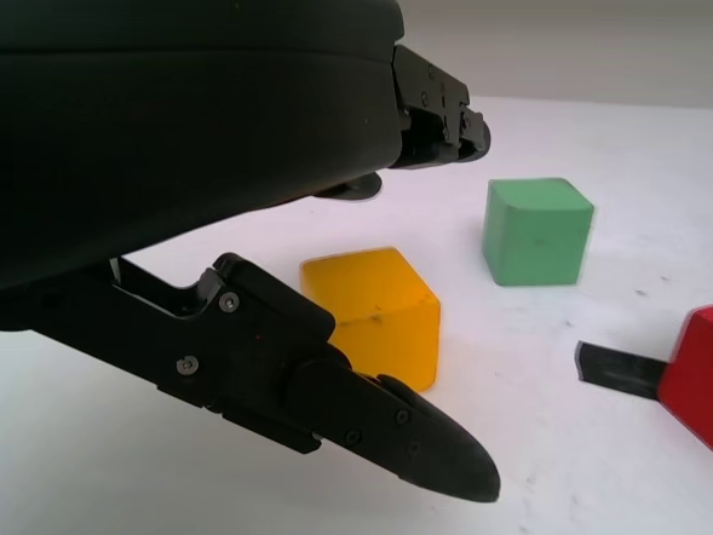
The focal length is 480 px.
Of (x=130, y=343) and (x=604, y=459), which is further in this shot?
(x=604, y=459)

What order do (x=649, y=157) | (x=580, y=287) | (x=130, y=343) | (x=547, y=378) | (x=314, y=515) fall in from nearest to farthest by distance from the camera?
(x=130, y=343) < (x=314, y=515) < (x=547, y=378) < (x=580, y=287) < (x=649, y=157)

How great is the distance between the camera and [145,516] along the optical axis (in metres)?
0.175

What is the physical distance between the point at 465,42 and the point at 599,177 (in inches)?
12.10

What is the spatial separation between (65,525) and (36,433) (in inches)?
2.15

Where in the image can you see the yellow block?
(374, 314)

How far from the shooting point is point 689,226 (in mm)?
329

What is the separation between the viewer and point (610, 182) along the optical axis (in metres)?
0.400

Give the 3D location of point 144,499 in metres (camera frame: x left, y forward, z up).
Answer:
(0.081, 0.181, -0.089)

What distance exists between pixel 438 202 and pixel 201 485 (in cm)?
28.2

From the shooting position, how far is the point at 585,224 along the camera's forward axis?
0.252 metres

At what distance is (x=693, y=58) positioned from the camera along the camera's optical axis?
20.16 inches

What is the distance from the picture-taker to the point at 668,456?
0.179 meters

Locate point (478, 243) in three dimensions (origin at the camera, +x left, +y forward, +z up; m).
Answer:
(-0.086, 0.332, 0.017)

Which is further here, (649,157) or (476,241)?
(649,157)

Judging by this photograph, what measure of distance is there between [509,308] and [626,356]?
64mm

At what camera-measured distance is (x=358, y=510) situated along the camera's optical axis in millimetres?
170

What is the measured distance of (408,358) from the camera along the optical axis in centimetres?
18.2
